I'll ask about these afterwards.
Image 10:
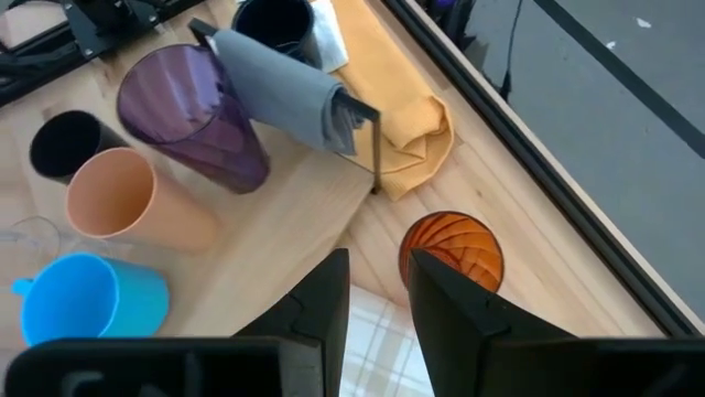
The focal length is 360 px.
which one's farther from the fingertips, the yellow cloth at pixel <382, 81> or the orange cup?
yellow cloth
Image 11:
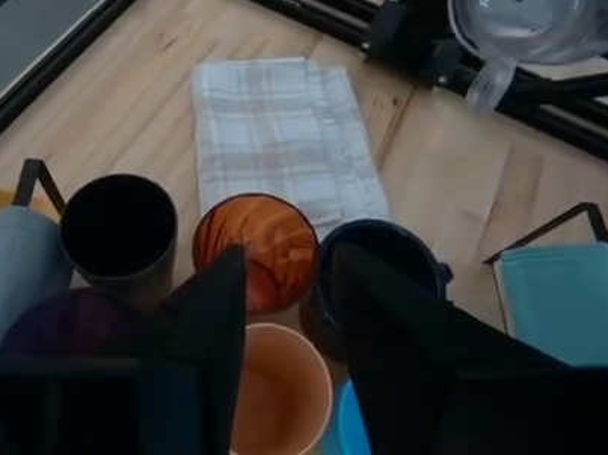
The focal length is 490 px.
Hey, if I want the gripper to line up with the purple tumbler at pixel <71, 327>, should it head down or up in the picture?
down
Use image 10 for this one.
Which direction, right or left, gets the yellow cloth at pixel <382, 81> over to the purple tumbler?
left
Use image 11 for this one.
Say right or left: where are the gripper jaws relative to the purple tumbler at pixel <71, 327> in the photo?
right
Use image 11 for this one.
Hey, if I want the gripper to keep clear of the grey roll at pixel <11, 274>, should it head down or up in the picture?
up
